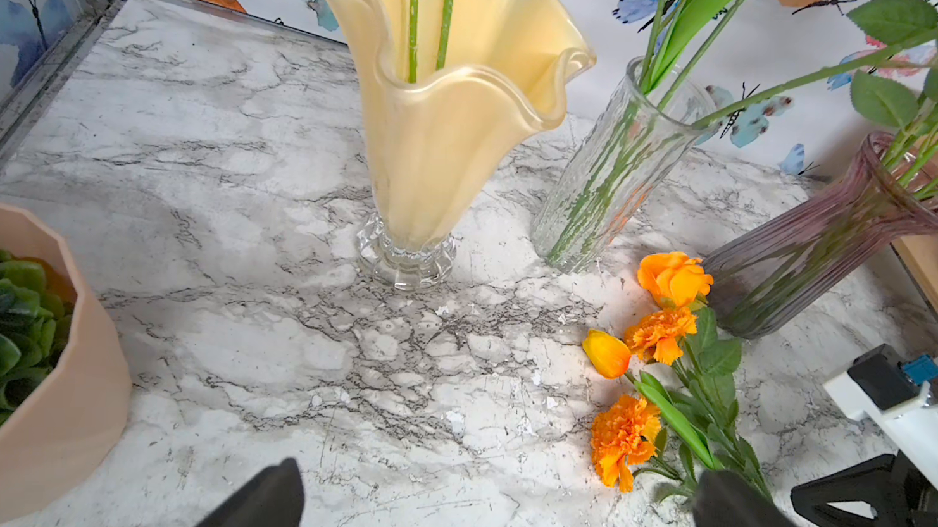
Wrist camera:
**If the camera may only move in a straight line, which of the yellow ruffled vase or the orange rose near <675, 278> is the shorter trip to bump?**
The yellow ruffled vase

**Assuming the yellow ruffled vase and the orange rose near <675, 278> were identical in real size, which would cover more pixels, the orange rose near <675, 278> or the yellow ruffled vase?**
The yellow ruffled vase

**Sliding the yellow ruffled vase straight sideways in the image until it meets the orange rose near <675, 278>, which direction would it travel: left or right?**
Right

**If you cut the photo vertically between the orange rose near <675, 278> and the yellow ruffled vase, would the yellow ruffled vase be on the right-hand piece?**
No

